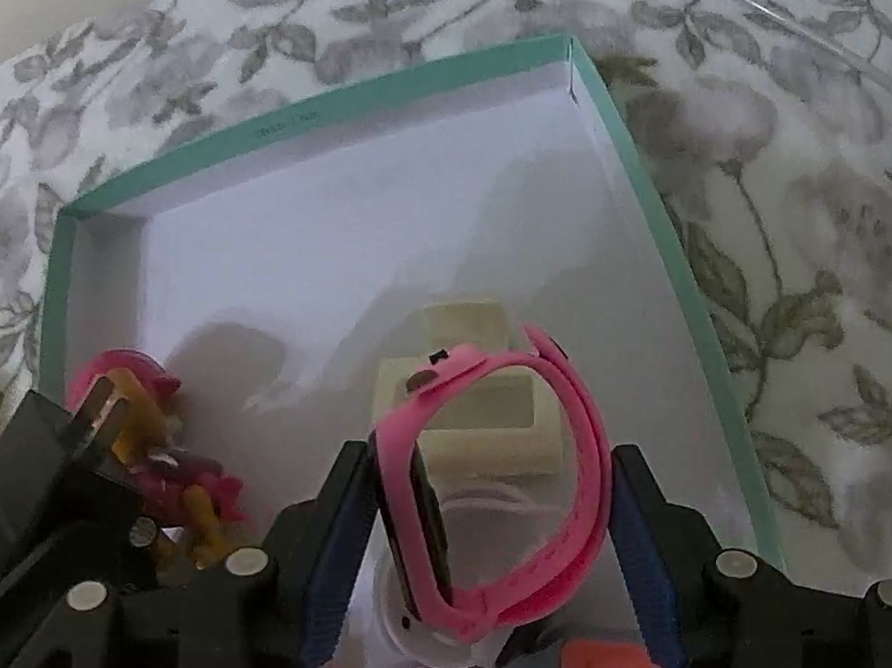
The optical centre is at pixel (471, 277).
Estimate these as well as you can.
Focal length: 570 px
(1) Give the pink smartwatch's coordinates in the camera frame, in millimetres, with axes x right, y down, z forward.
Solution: [9, 61, 109]
